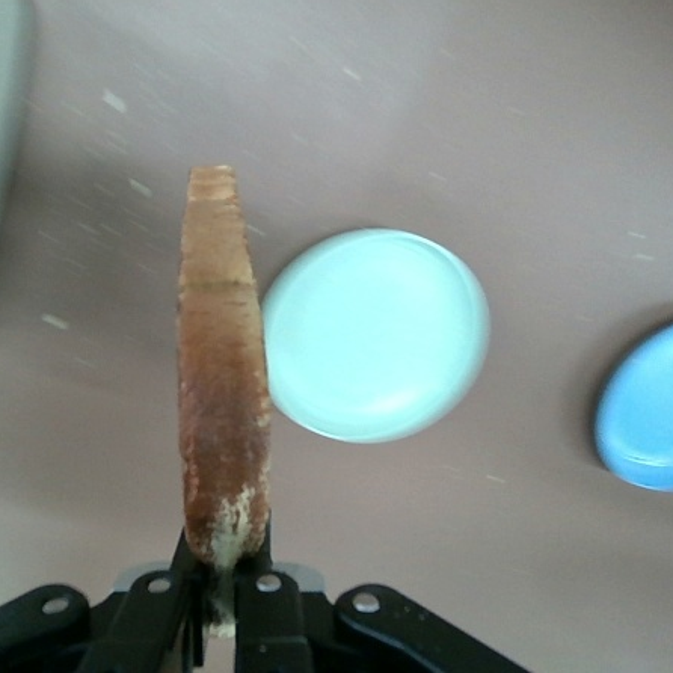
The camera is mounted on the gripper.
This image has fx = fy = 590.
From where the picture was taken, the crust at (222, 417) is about 0.114 metres away.
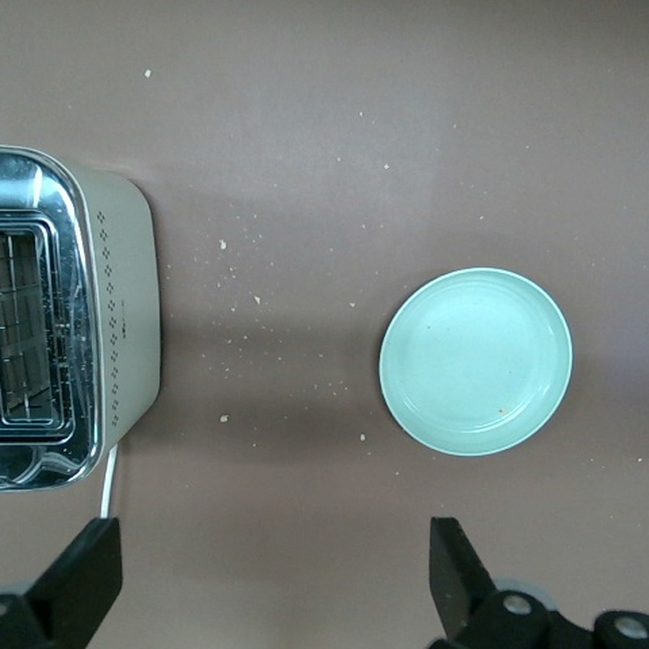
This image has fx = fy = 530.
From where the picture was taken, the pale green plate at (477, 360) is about 0.550 metres away.
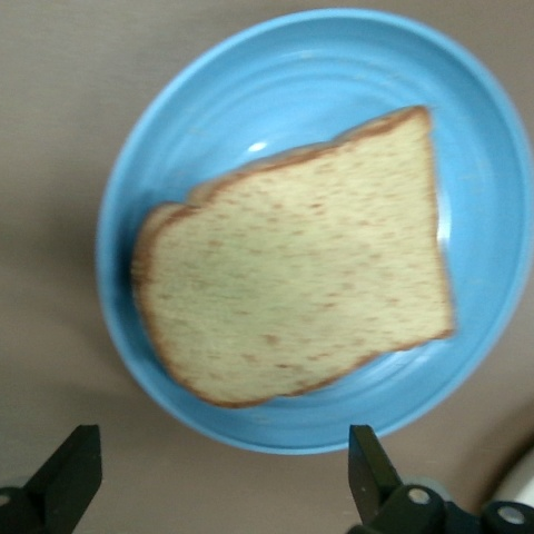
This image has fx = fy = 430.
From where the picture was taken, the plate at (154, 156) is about 0.170 metres away.
